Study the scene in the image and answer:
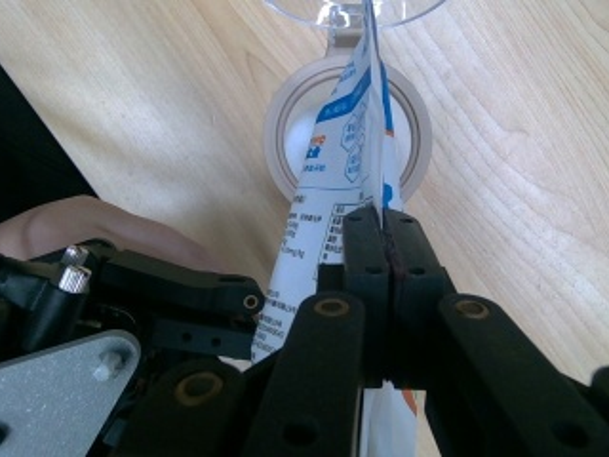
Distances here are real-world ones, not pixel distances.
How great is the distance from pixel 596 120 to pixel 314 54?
0.665ft

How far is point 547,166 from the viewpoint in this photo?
27.6 cm

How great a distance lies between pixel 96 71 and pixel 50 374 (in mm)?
247

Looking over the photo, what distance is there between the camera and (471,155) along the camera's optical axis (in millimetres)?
279

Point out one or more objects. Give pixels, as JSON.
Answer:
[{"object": "round white ring-shaped lid", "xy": [286, 122]}]

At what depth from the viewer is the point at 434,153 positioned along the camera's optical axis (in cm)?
28.0

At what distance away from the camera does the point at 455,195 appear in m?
0.281

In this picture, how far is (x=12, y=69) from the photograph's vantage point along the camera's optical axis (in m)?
0.294

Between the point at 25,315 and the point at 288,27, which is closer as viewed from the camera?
the point at 25,315

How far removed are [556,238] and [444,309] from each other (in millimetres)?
259

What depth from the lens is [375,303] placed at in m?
0.081

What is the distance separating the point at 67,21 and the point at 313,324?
31.1cm

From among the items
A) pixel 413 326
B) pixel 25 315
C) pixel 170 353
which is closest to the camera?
pixel 413 326

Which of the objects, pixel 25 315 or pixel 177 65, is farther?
pixel 177 65

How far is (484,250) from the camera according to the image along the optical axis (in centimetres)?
28.2

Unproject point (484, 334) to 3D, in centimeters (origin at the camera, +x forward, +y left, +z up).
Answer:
(6.5, -2.9, -1.7)

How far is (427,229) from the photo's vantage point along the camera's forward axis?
0.284 meters

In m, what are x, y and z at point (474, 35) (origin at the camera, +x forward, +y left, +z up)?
(0.273, -0.117, 0.133)
